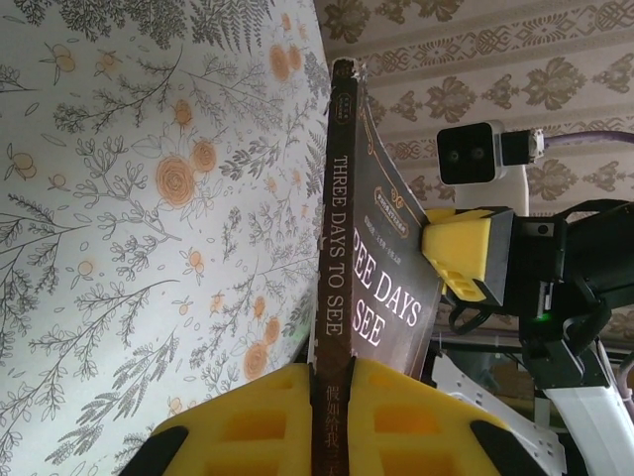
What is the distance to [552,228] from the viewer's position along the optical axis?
235 millimetres

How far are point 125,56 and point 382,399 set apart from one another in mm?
287

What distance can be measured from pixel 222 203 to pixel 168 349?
0.134 metres

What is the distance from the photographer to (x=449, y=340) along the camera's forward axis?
74.8 cm

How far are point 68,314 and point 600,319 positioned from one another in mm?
364

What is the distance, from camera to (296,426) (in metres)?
0.063

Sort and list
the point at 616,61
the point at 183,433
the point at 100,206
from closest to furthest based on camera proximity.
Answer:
the point at 183,433 < the point at 100,206 < the point at 616,61

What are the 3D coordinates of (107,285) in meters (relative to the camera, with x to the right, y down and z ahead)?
(-0.140, 0.031, 0.252)

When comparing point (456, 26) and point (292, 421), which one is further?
point (456, 26)

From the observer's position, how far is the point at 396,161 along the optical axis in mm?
653

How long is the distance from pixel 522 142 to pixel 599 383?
0.222 m

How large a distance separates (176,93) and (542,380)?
0.383 m

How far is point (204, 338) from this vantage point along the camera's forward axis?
33.3 cm

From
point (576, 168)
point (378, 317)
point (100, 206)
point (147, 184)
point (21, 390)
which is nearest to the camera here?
point (378, 317)

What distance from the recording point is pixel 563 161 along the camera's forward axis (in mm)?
558

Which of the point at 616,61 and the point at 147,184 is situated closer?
the point at 147,184

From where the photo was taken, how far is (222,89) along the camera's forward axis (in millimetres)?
353

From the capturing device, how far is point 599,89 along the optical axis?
19.74 inches

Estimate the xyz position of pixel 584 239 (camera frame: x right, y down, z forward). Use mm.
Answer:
(187, 1, 270)

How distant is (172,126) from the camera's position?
0.988ft

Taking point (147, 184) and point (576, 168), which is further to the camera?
point (576, 168)

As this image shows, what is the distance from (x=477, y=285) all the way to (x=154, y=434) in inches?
7.29

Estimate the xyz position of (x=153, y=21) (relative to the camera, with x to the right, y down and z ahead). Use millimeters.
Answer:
(-124, -161, 284)
